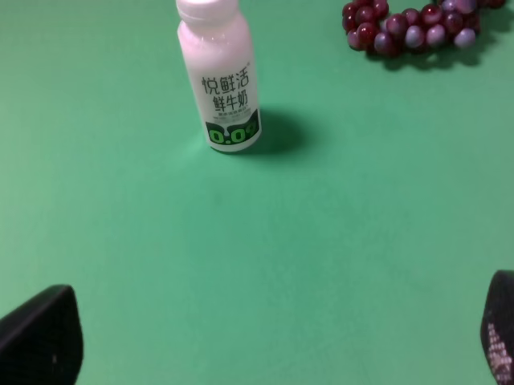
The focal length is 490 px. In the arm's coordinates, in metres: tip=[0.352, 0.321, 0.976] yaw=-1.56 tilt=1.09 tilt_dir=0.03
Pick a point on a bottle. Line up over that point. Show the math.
Bottle: pixel (218, 76)
Where the gripper would land: below the image
Gap right in the image ≈ -0.034 m
Gap up in the image ≈ 0.218 m
Image right, in the arm's axes = (cos(yaw), sin(yaw)) = (cos(-1.56), sin(-1.56)) = (0.011, -1.000)
Image up, in the arm's axes = (-sin(yaw), cos(yaw)) = (1.000, 0.011)
Move = gap right · image right + gap up · image up = -0.034 · (0.011, -1.000) + 0.218 · (1.000, 0.011) = (0.218, 0.036) m
Target = tip + move = (0.352, 0.321) + (0.218, 0.036) = (0.570, 0.357) m
Length of the move = √(0.218² + 0.036²) = 0.221 m
Lined up already (within 0.02 m)? 0.221 ≥ 0.02, so no
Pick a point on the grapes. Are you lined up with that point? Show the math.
Grapes: pixel (418, 24)
Where the gripper would land: below the image
Gap right in the image ≈ 0.127 m
Gap up in the image ≈ 0.320 m
Image right, in the arm's axes = (cos(yaw), sin(yaw)) = (cos(-1.56), sin(-1.56)) = (0.011, -1.000)
Image up, in the arm's axes = (-sin(yaw), cos(yaw)) = (1.000, 0.011)
Move = gap right · image right + gap up · image up = 0.127 · (0.011, -1.000) + 0.320 · (1.000, 0.011) = (0.321, -0.123) m
Target = tip + move = (0.352, 0.321) + (0.321, -0.123) = (0.673, 0.198) m
Length of the move = √(0.321² + (-0.123)²) = 0.344 m
Lined up (within 0.02 m)? 0.344 ≥ 0.02, so no
